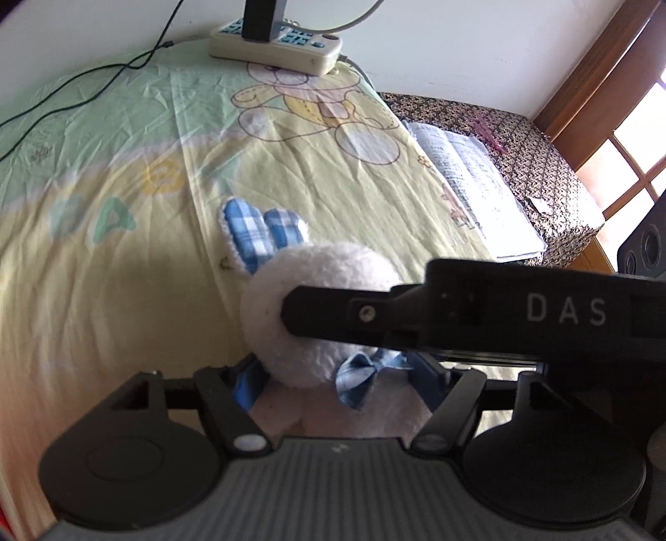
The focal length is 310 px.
Does the gap between the lens and the point at (582, 189) exceed 34 centimeters?
A) Yes
B) No
=> A
How distant is the point at (249, 31) from the point at (475, 445)?
A) 40 centimeters
B) 22 centimeters
=> A
how far is the point at (199, 159) from the point at (101, 289) in real life
A) 12 centimeters
B) 7 centimeters
=> A
Report the depth value at the point at (475, 445).
A) 6 centimeters
B) 9 centimeters
=> A
How far away from the viewer does the point at (152, 250) sit?
A) 33 centimeters
B) 62 centimeters
C) 17 centimeters
D) 117 centimeters
=> C
At what distance from the camera does the point at (199, 159) appear?
A) 21 centimeters
B) 31 centimeters
=> A
Which one's nearer, the point at (101, 289) or the point at (249, 31)?
A) the point at (249, 31)
B) the point at (101, 289)
=> B
